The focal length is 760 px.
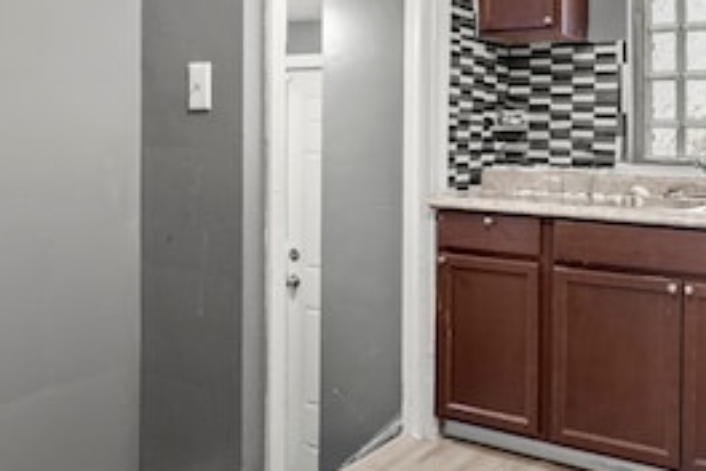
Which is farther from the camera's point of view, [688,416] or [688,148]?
[688,148]

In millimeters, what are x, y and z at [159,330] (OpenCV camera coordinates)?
(-533, 259, 2408)

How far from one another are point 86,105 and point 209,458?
3.39ft

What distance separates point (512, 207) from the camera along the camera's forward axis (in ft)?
8.68

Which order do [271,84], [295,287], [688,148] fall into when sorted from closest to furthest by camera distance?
[271,84] < [688,148] < [295,287]

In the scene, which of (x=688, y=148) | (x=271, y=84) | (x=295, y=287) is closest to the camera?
(x=271, y=84)

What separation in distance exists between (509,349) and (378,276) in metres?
0.67

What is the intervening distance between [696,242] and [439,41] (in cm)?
125

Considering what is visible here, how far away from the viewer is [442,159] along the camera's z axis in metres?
2.94

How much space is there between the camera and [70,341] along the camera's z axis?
229cm

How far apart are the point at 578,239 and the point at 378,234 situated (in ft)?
2.98

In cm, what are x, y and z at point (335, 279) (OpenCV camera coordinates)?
(-5, 18, 337)

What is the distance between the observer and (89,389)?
235 cm

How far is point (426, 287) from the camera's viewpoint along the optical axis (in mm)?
2971

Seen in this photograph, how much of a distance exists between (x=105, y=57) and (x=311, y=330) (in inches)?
71.0

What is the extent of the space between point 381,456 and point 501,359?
0.55 m

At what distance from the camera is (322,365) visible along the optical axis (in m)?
3.54

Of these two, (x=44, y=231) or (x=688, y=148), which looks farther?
(x=688, y=148)

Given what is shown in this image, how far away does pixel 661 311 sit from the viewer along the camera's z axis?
235 cm

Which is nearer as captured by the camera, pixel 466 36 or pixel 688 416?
pixel 688 416

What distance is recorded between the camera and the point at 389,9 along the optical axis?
9.74 ft

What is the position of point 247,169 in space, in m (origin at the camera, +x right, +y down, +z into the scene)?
(-0.27, -0.19, 2.16)

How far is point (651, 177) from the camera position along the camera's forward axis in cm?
290
